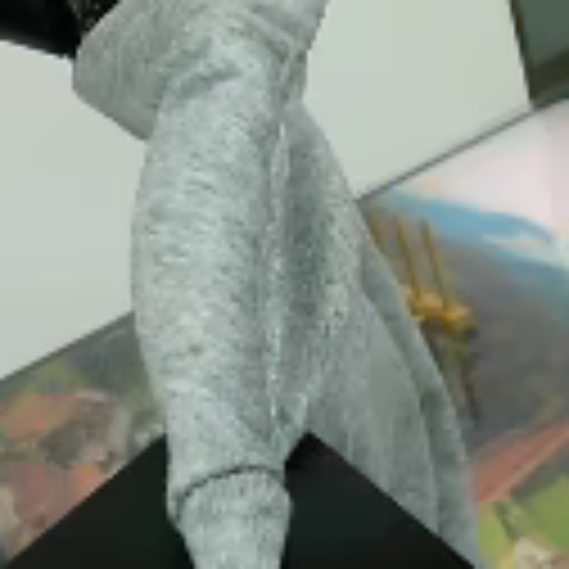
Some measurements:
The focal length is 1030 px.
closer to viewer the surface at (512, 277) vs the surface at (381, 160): surface at (512, 277)
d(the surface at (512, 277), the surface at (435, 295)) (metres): 0.076
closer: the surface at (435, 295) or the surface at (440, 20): surface at (435, 295)
